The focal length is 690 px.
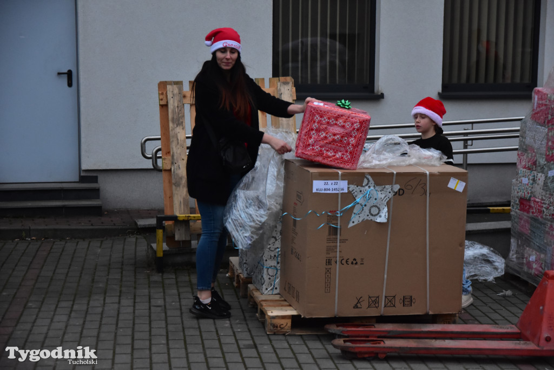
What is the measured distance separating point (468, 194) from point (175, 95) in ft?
13.9

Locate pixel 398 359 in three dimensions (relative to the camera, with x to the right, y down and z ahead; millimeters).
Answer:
(708, 1019, 3994)

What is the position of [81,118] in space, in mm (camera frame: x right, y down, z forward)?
(-2157, -728, 7555)

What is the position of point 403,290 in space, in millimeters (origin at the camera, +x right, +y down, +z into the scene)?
(792, 659, 4277)

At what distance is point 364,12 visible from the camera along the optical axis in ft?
27.4

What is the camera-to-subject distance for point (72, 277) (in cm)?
555

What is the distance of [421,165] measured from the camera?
439 centimetres

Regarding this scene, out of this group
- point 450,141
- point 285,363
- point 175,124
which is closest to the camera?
point 285,363

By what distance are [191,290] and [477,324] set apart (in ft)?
7.00

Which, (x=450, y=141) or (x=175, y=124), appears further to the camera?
(x=450, y=141)

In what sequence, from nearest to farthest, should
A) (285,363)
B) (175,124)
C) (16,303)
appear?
(285,363) < (16,303) < (175,124)

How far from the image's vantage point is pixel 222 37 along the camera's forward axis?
14.0ft

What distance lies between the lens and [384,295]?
14.0 feet

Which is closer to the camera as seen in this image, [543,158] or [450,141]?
[543,158]

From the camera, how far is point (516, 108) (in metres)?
8.43

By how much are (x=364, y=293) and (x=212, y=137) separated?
1.36 m

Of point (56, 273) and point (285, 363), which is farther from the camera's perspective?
point (56, 273)

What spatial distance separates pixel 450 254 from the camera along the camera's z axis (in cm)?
429

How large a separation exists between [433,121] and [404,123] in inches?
131

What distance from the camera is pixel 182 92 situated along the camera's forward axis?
5.81 metres

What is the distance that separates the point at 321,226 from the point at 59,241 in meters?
3.55

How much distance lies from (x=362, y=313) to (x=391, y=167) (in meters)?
0.93

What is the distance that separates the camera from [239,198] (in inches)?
176
